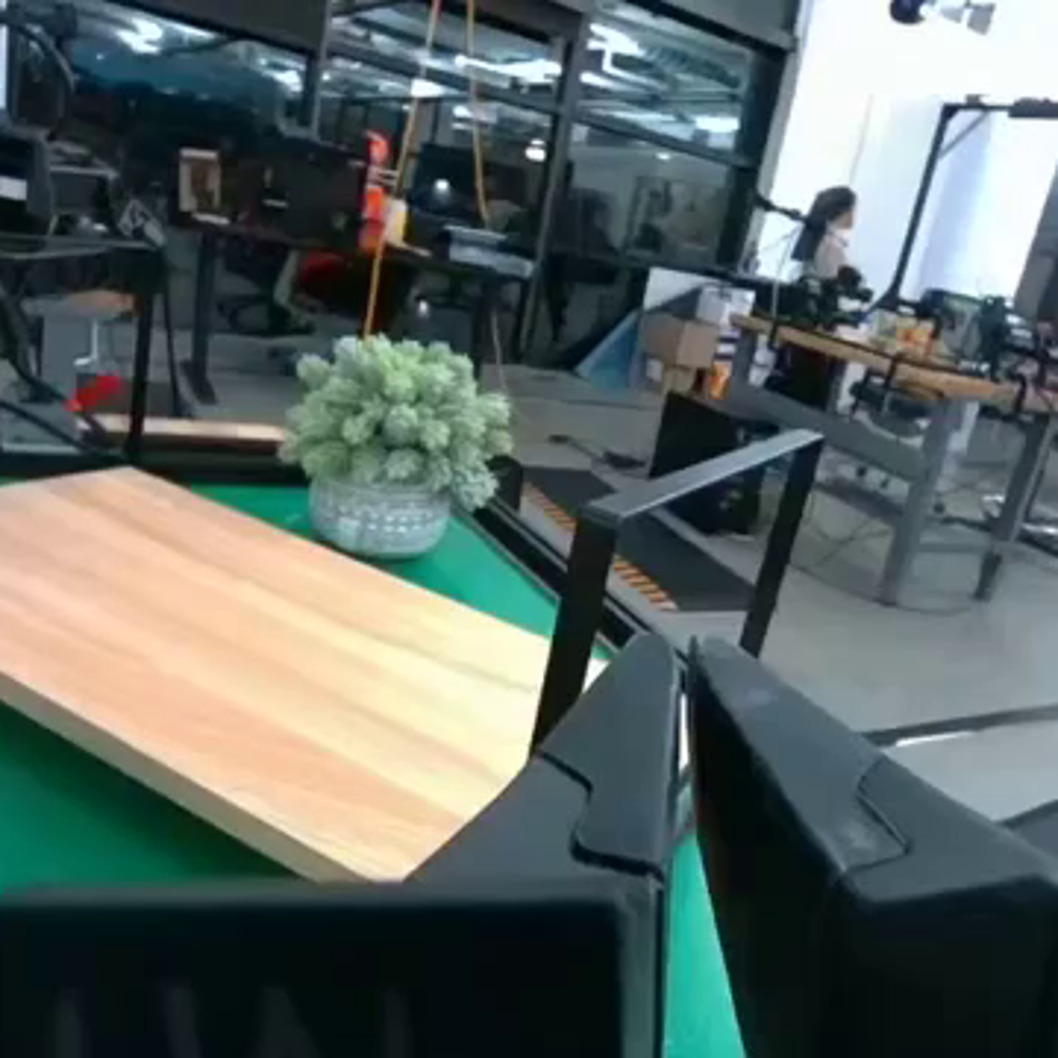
Edge to edge, how wide is the spiky plant at (395,424), in cm? Leave out the unit. 13.4
